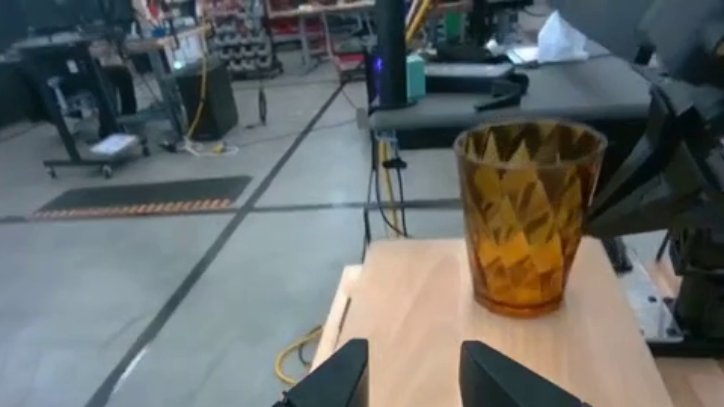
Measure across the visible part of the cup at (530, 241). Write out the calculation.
True size ~ 13.4 cm
Opposite edges: (530, 121), (530, 317)
Size in the image = 317 - 121 = 196 px
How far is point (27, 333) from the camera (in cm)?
209.6
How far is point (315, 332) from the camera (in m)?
1.893
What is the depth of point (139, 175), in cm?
354.7
